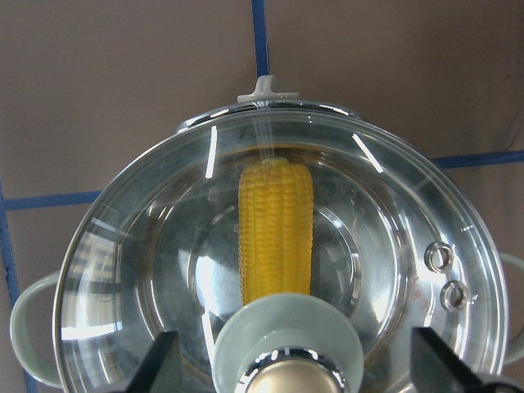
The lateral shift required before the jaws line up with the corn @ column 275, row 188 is 5 mm left.
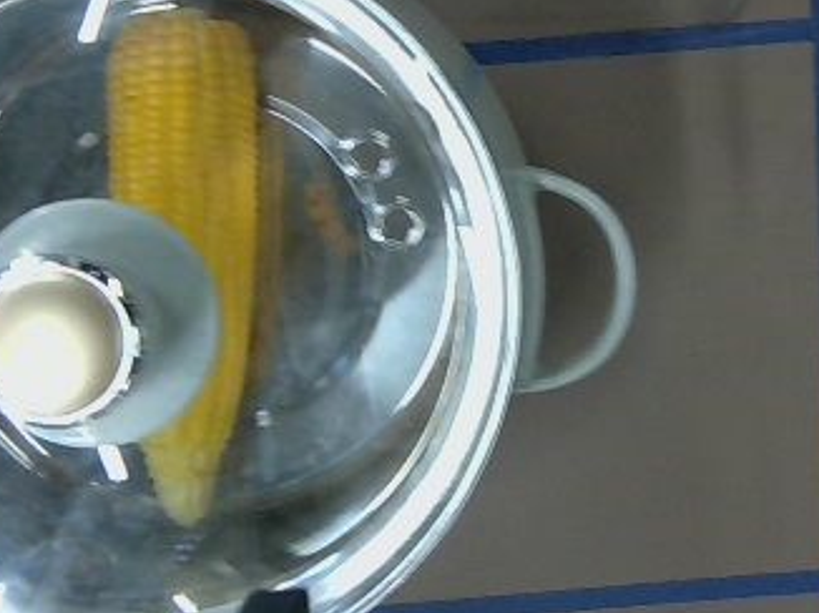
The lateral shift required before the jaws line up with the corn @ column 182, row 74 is 143 mm left.
